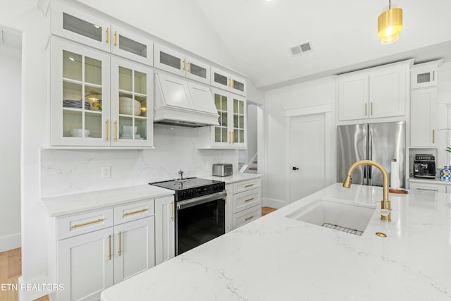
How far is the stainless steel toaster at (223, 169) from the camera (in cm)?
350.6
